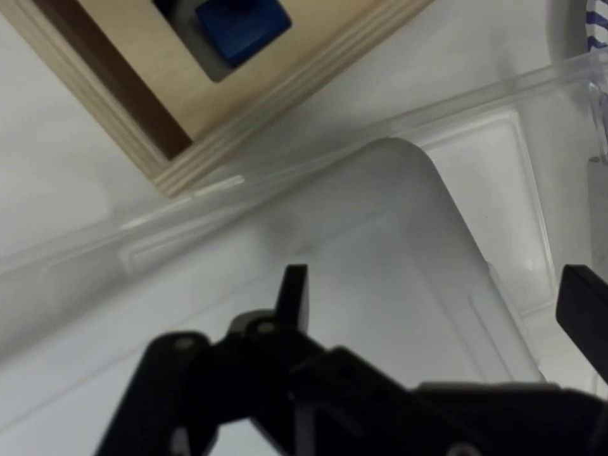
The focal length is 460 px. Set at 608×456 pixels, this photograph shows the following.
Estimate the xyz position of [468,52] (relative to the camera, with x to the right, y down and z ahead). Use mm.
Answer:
(107, -114, 295)

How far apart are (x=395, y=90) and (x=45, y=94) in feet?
0.693

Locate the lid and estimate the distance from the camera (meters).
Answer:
(353, 253), 0.181 meters

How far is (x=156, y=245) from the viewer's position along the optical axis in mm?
308

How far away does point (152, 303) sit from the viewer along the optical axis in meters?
0.182

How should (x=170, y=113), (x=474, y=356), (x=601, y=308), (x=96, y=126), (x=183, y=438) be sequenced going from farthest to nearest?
(x=96, y=126) → (x=474, y=356) → (x=170, y=113) → (x=601, y=308) → (x=183, y=438)

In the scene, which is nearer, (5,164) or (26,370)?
(26,370)

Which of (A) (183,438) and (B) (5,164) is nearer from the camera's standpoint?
(A) (183,438)

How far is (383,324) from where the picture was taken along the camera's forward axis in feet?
0.619

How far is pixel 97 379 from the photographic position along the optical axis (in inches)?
7.38

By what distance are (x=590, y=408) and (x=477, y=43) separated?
0.266 metres

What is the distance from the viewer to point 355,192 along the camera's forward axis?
0.177 m

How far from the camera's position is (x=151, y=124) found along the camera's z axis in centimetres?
16.3

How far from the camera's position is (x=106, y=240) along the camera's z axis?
30.7 cm

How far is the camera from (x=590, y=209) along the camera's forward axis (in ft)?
1.040

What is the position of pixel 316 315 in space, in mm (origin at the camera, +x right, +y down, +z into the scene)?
(5, 35, 186)

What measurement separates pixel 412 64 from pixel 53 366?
0.254 meters

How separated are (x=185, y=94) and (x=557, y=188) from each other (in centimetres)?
26.7
